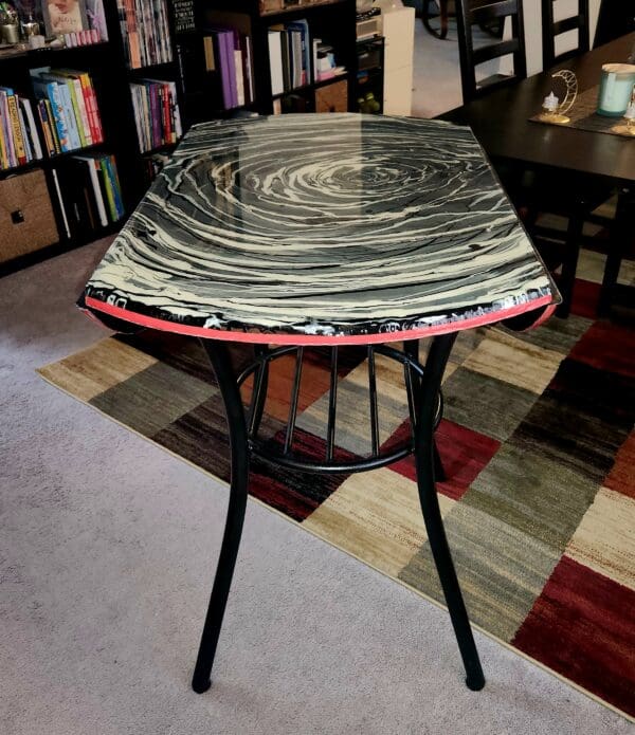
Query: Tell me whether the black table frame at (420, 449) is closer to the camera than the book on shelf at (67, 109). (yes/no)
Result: yes
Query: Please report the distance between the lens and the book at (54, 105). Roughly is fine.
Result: Roughly 3.5 meters from the viewpoint.
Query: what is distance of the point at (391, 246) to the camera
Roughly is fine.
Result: It's 1.7 meters away.
